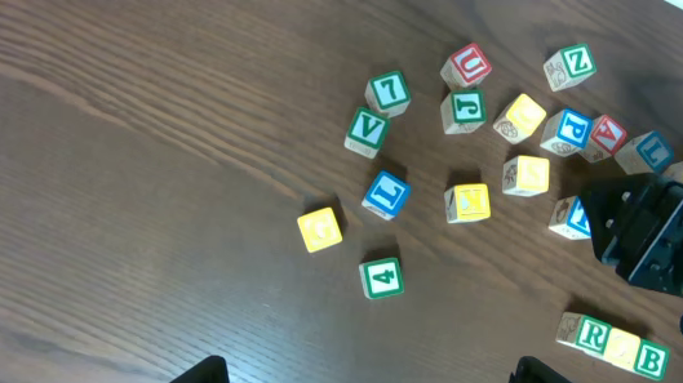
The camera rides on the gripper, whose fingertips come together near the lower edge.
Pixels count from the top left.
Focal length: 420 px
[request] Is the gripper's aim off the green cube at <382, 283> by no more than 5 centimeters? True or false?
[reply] False.
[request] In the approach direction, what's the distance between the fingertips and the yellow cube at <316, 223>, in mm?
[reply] 245 millimeters.
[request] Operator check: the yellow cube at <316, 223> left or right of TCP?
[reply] Left.
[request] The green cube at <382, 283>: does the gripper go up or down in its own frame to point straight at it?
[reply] Down.
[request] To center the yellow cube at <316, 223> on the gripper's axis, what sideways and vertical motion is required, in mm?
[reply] Left 41 millimeters, then down 74 millimeters.
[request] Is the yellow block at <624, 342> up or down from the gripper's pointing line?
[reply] Down.
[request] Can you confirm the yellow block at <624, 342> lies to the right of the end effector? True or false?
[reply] True.
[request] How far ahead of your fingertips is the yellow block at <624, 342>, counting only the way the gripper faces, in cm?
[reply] 22.2 centimeters.
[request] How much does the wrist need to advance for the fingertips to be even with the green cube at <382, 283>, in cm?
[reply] 22.6 centimeters.
